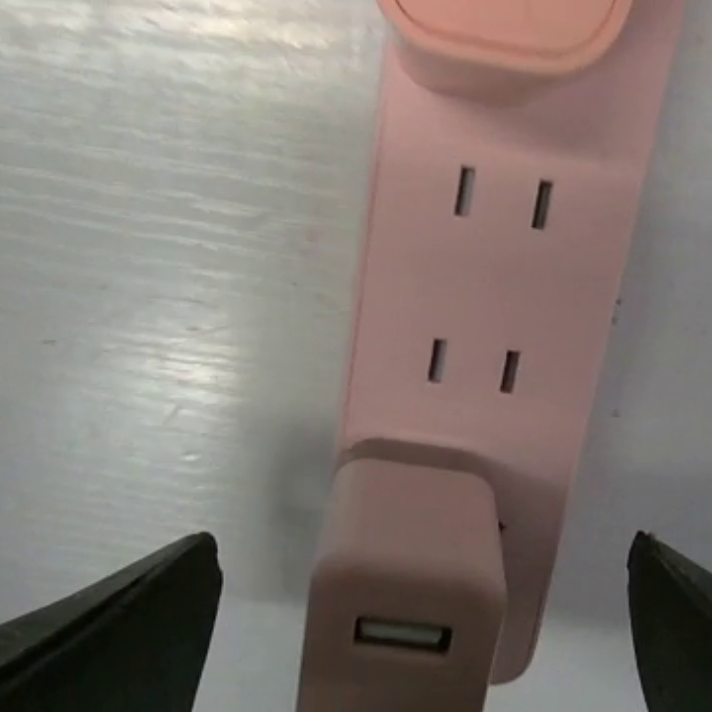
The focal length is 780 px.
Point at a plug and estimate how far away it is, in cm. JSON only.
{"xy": [406, 592], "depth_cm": 9.9}
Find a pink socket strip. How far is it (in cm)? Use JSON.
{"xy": [503, 206], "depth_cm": 12.5}
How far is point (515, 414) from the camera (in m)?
0.137
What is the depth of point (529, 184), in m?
0.124
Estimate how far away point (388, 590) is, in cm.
9.9
